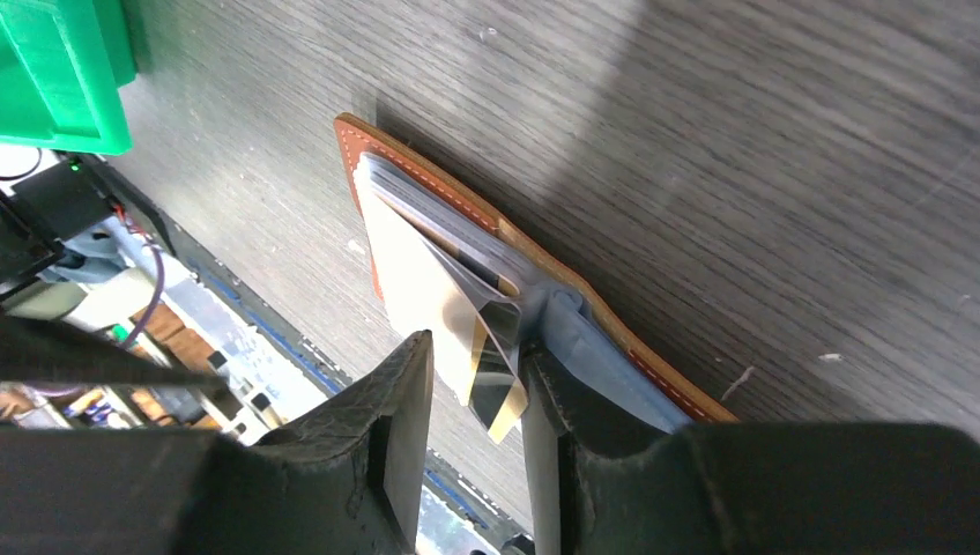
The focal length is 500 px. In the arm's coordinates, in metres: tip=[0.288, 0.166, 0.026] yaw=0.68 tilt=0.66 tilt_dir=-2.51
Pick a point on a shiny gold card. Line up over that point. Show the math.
Shiny gold card: pixel (499, 399)
Where the gripper would land: (474, 344)
Gap right in the picture ≈ 0.014 m
Gap up in the picture ≈ -0.011 m
Picture right, in the arm's axes = (cos(yaw), sin(yaw)) = (cos(0.68), sin(0.68)) = (0.778, 0.629)
Picture up, in the arm's axes = (-sin(yaw), cos(yaw)) = (-0.629, 0.778)
Move = gap right × picture right + gap up × picture up = 0.014 × (0.778, 0.629) + (-0.011) × (-0.629, 0.778) = (0.018, 0.000) m
Target = tip + move = (0.288, 0.166) + (0.018, 0.000) = (0.306, 0.166) m
Distance to move = √(0.018² + 0.000²) = 0.018 m
Lined up before the move (within 0.02 m)? 0.018 < 0.02, so yes
